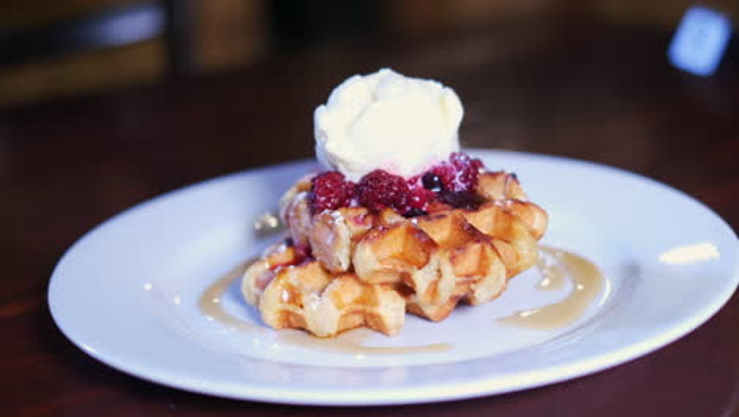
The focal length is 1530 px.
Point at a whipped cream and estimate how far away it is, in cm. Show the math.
Location: (387, 125)
Edge pixels: (315, 133), (461, 116)
Size in pixels = sqrt((461 - 315)^2 + (133 - 116)^2) = 147 px
True size ≈ 6.0 cm
Distance = focal length * true size / size in pixels = 1530 * 6.0 / 147 = 62.4 cm
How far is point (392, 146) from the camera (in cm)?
61.6
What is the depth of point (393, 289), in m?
0.592
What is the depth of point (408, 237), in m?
0.588
